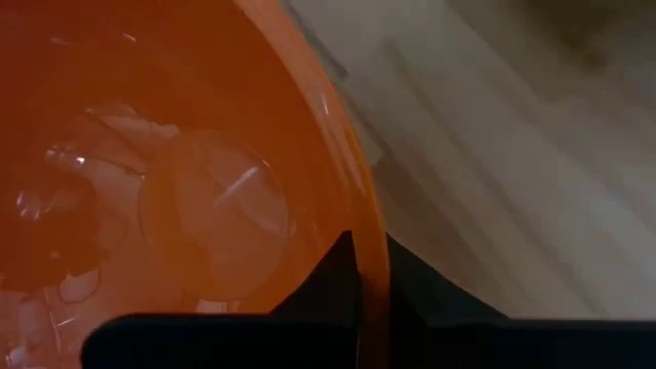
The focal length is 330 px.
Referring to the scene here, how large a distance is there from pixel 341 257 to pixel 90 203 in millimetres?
130

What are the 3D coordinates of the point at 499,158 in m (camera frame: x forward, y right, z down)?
(0.151, 0.078, -0.013)

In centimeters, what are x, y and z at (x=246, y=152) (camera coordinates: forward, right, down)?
(13.6, -3.4, -1.4)

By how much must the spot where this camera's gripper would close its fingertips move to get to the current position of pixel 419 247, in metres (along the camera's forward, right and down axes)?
(0.054, 0.034, 0.012)

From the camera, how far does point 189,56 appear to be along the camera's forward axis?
127mm

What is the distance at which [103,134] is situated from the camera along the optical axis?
146mm

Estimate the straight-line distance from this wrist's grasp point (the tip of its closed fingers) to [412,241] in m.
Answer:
0.06

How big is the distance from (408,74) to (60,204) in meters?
0.18

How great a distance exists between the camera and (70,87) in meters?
0.14

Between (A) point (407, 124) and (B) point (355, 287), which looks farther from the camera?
(A) point (407, 124)

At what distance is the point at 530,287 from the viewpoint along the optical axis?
142mm

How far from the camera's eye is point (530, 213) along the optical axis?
14.4 cm

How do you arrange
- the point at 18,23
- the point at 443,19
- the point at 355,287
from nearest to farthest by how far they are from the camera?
the point at 355,287 < the point at 18,23 < the point at 443,19

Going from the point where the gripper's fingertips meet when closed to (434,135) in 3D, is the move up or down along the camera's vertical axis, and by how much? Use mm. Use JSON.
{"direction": "up", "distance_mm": 44}

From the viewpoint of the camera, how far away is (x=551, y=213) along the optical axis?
14.1cm

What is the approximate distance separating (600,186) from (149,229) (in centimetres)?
19.3

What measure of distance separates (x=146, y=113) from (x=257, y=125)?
2.10 inches

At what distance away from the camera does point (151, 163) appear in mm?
145

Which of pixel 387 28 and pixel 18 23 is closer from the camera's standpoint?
pixel 18 23

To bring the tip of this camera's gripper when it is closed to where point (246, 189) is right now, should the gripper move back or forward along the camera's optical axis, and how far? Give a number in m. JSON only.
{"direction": "forward", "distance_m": 0.029}

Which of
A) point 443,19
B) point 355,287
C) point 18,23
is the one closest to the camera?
point 355,287

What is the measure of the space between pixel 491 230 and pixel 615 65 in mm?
85

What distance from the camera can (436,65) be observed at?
0.17 metres

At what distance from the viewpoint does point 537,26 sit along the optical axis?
15.0 centimetres

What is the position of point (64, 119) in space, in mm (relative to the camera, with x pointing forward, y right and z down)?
(144, -117, -29)

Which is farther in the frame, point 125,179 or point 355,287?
point 125,179

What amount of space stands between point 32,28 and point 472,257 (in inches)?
8.20
